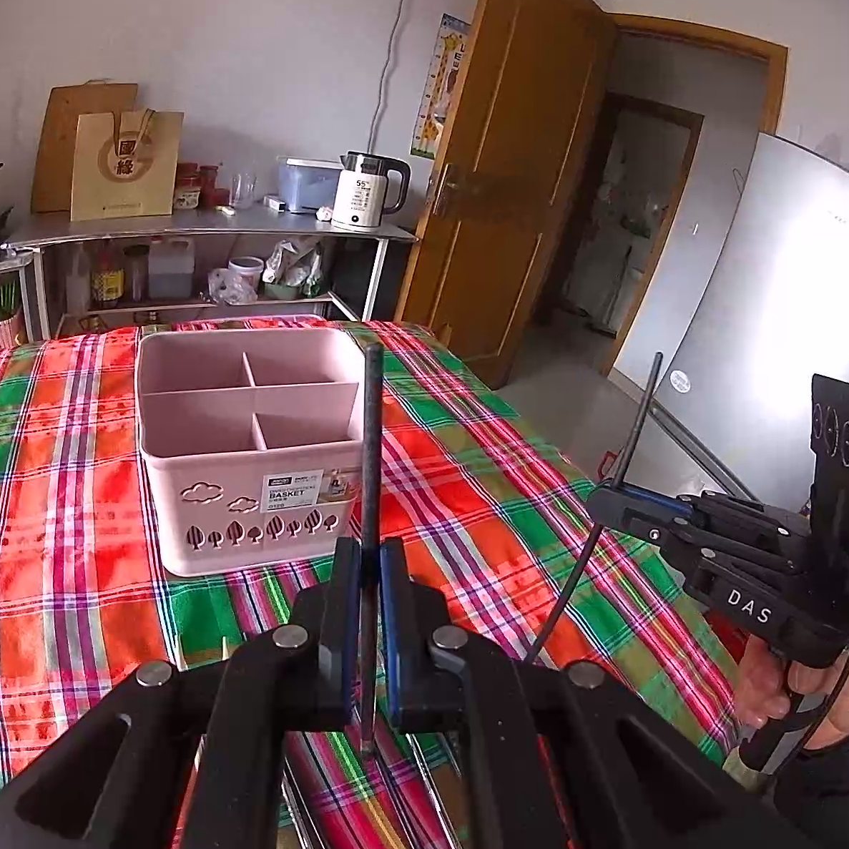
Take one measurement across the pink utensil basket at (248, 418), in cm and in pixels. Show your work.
True span: about 16.9 cm
Edges: (249, 330), (254, 565)
Span in pixels = sqrt((254 - 249)^2 + (565 - 330)^2) = 235 px
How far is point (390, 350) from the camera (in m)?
0.63
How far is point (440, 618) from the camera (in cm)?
9.0
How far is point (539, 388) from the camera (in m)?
2.34
